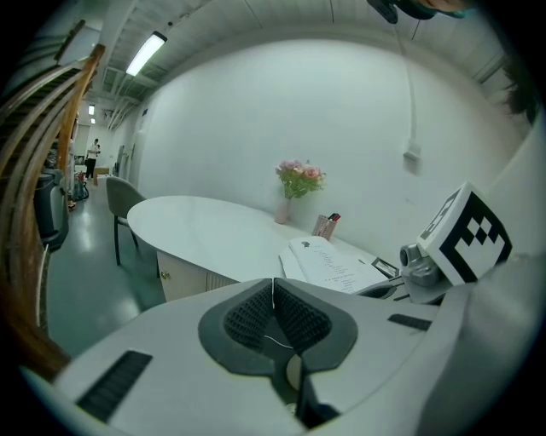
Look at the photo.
Please tell me the depth of the spot at pixel (225, 156) as seen from the camera. Roughly is fine. Spell it out. Eighty-two centimetres.
Need depth of the spot at pixel (245, 266) from the camera. Roughly is fine. Spell it out. Twenty-five centimetres.
Can you tell how far the spot at pixel (310, 104) is from the camera? Roughly is fine. Spell it out. Fifty-nine centimetres.
Estimate how far the spot at pixel (358, 145) lies from the spot at pixel (206, 119) in the physical scene. Roughly is fine. Spell it out. One hundred thirteen centimetres.
If I'm looking through this camera, how far away is the spot at pixel (389, 193)? Roughly is fine. Spell it out. Fifty-three centimetres.
